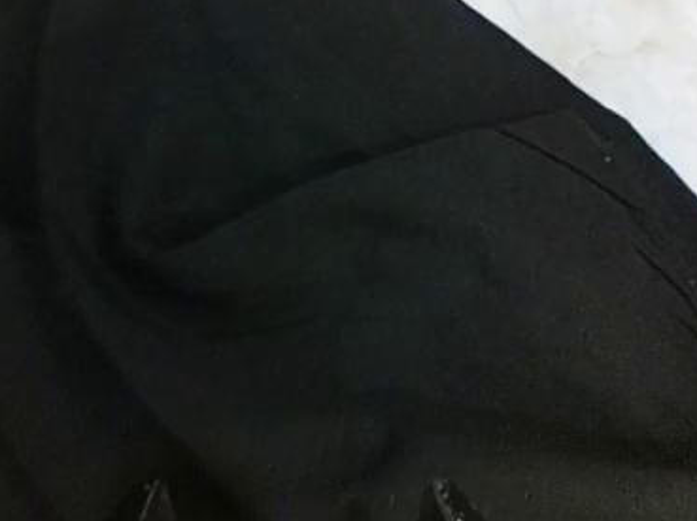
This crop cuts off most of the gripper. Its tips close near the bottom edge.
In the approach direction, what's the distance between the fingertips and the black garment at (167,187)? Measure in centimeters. About 10.2 centimeters.
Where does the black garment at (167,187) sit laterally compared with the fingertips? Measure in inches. Left: 1.5 inches.
